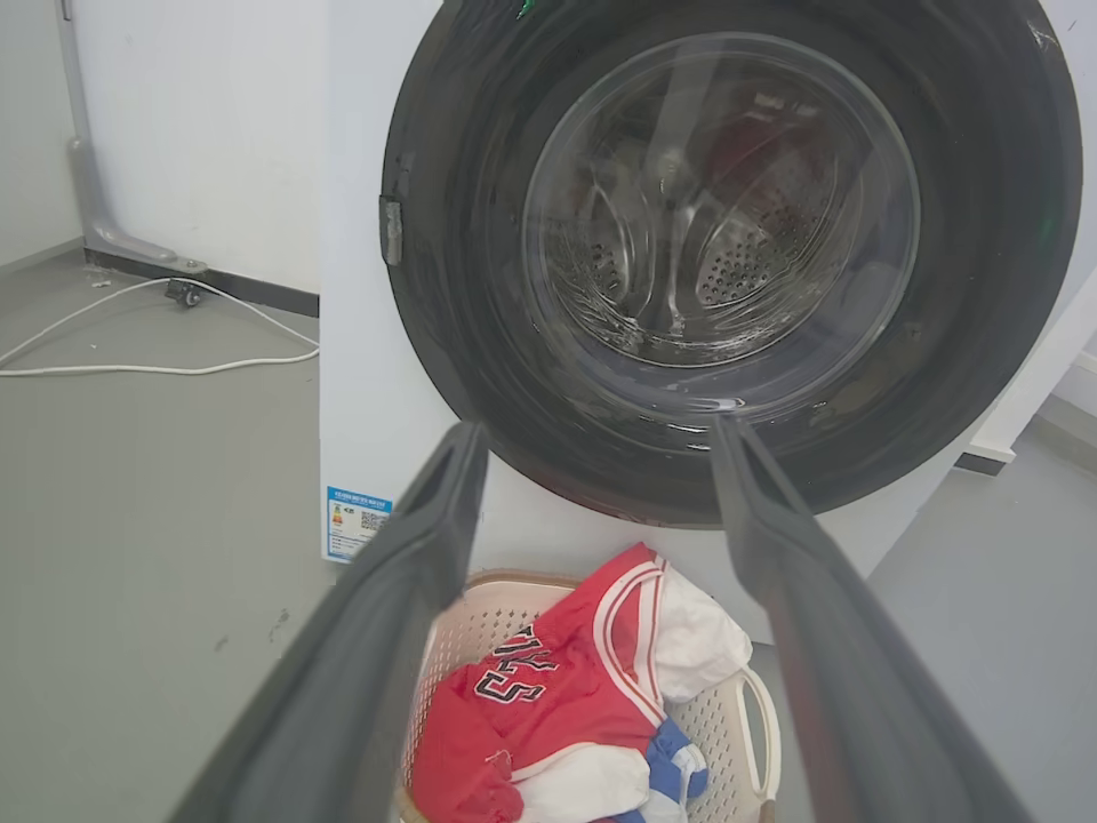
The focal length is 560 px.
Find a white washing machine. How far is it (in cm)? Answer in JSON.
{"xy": [722, 209], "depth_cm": 46.3}
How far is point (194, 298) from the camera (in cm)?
104.2
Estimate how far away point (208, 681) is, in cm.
52.8
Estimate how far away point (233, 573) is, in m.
0.63
